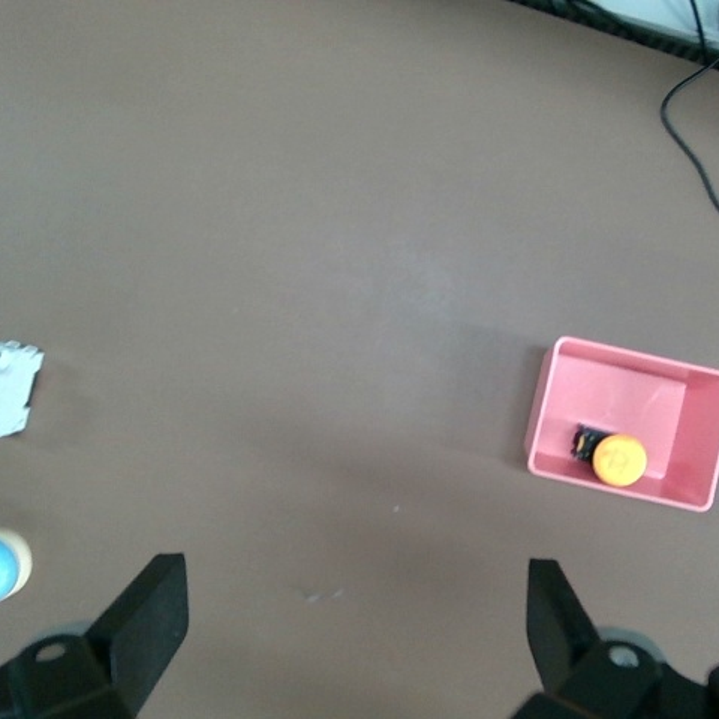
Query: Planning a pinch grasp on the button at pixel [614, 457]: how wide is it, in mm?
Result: 37 millimeters
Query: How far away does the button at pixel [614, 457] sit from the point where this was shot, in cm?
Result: 43.3 centimeters
